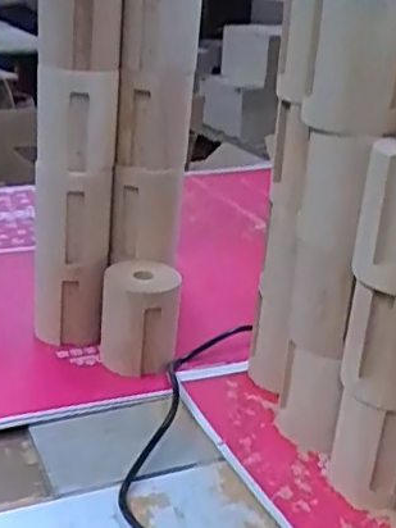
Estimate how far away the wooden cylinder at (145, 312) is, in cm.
78.4
